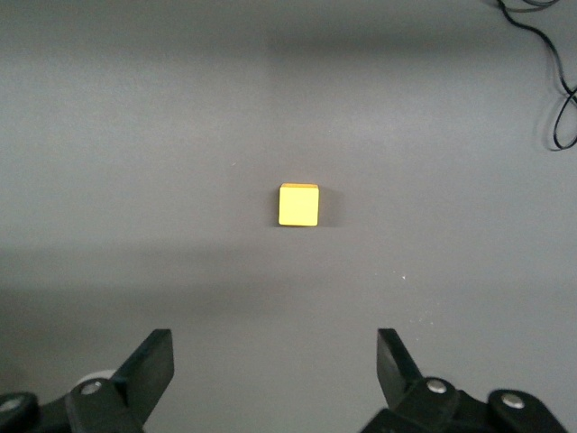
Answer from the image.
**Question:** What's the range from the camera to point (394, 86)?
a. 471 millimetres
b. 885 millimetres
**Answer:** a.

**Question:** Depth to point (115, 245), please.
a. 133 millimetres
b. 211 millimetres
c. 526 millimetres
d. 333 millimetres
**Answer:** c.

**Question:** From the camera's point of view, is point (490, 346) more than 420 millimetres away?
a. No
b. Yes
**Answer:** b.

**Question:** how far away is point (238, 160) from the camera in this shot
a. 322 millimetres
b. 496 millimetres
c. 764 millimetres
d. 209 millimetres
**Answer:** b.

**Question:** Depth to point (472, 151), please.
a. 1216 millimetres
b. 483 millimetres
c. 767 millimetres
**Answer:** b.

